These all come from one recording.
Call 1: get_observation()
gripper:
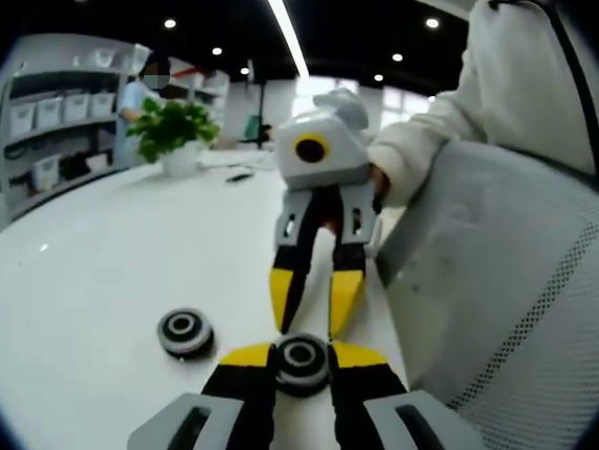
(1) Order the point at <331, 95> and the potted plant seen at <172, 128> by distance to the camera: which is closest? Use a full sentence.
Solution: For the point at <331, 95> versus the potted plant seen at <172, 128>, closer to the camera is the point at <331, 95>.
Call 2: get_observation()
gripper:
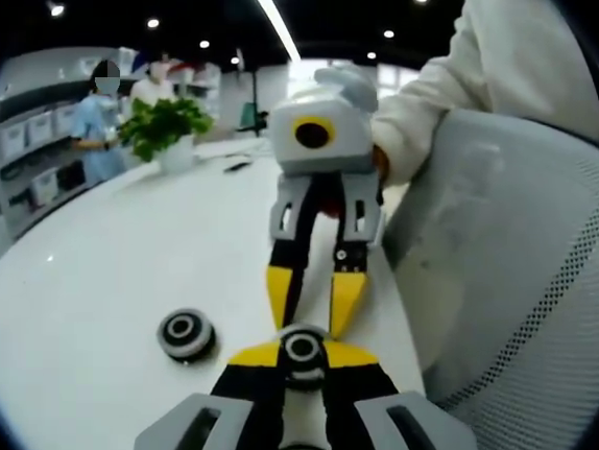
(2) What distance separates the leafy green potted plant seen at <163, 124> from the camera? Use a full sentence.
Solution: From the lens, the leafy green potted plant seen at <163, 124> is about 57.7 cm away.
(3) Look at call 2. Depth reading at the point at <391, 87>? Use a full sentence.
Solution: From the lens, the point at <391, 87> is about 397.4 cm away.
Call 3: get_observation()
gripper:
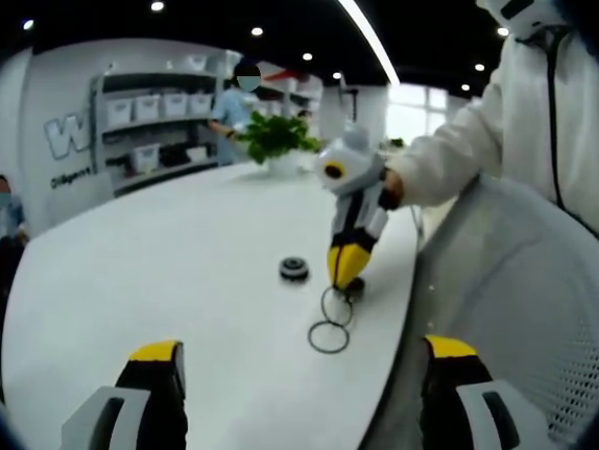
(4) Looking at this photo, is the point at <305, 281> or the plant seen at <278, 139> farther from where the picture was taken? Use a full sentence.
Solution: For the point at <305, 281> versus the plant seen at <278, 139>, the deeper object is the plant seen at <278, 139>.
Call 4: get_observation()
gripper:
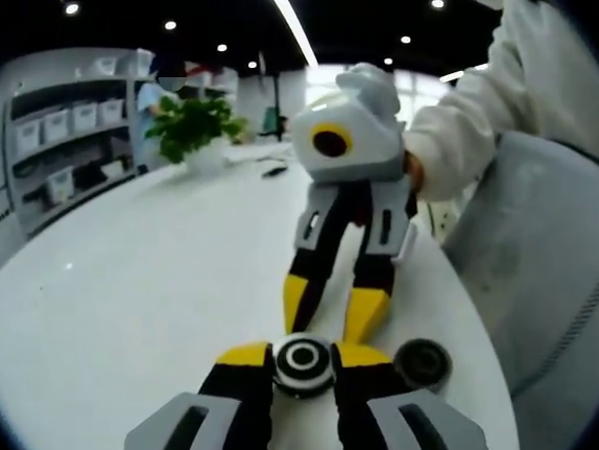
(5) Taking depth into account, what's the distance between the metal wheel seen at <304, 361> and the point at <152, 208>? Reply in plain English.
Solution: Straight-line distance, the metal wheel seen at <304, 361> to the point at <152, 208>: 49.3 cm.
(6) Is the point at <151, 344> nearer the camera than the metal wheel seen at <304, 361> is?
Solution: Nope
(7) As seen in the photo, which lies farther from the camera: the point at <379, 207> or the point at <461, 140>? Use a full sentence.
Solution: Of the point at <379, 207> and the point at <461, 140>, the one sitting further away is the point at <461, 140>.
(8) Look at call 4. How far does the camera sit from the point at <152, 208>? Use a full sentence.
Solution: Judging by eye, the point at <152, 208> is 43.9 cm from the camera.
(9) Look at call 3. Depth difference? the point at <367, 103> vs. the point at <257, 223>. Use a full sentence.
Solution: Depth-wise, the point at <367, 103> exceeds the point at <257, 223> by 403.3 cm.
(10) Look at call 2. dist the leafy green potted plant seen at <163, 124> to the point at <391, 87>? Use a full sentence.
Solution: Between the leafy green potted plant seen at <163, 124> and the point at <391, 87>, the distance is 505.4 cm.
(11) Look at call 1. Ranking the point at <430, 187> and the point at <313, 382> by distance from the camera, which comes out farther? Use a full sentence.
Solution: Of the point at <430, 187> and the point at <313, 382>, the camera is farther from the point at <430, 187>.
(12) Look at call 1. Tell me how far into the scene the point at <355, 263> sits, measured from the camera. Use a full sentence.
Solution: The distance from the camera to the point at <355, 263> is 14.7 cm.
